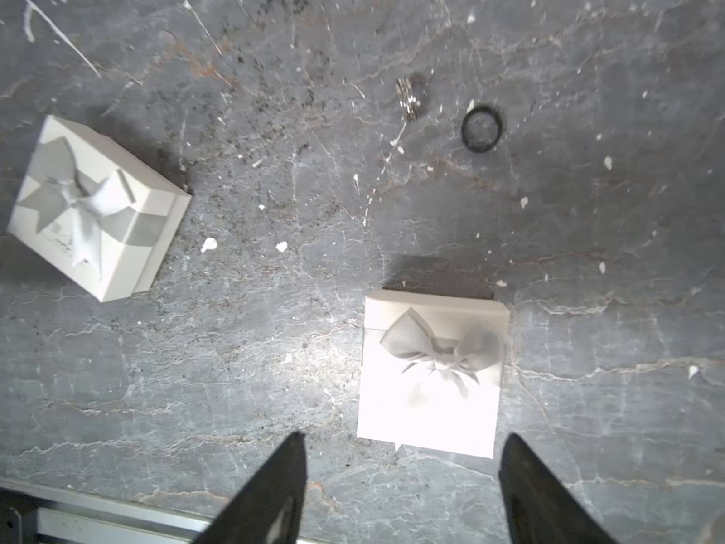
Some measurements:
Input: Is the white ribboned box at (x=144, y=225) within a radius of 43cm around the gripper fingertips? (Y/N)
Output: Y.
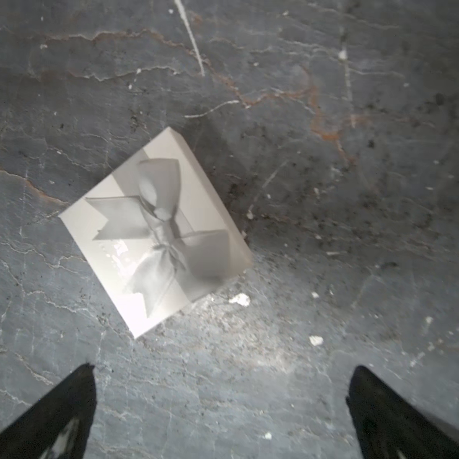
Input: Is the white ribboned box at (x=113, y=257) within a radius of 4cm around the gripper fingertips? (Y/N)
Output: N.
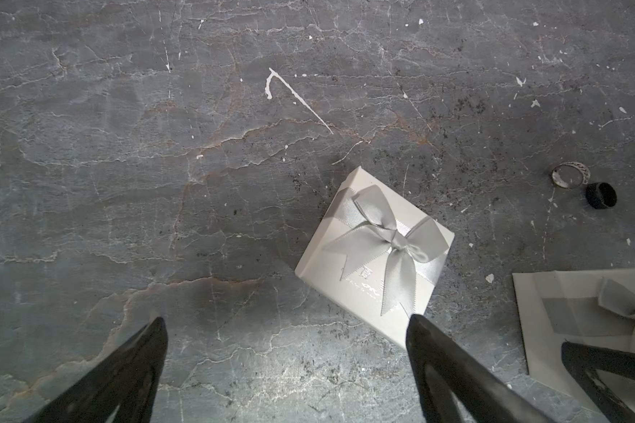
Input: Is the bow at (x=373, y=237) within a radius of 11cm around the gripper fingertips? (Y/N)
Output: Y.
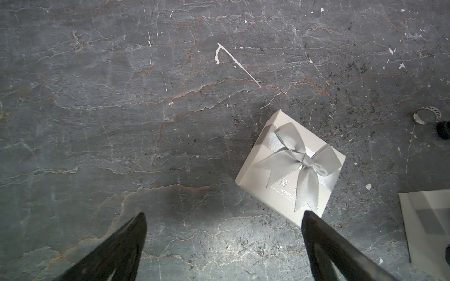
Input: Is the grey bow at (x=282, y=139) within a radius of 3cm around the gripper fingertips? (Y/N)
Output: N.
